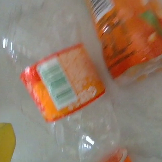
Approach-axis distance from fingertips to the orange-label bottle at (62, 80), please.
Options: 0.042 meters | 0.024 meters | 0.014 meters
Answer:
0.042 meters
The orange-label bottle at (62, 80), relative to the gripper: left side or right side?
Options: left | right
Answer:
left
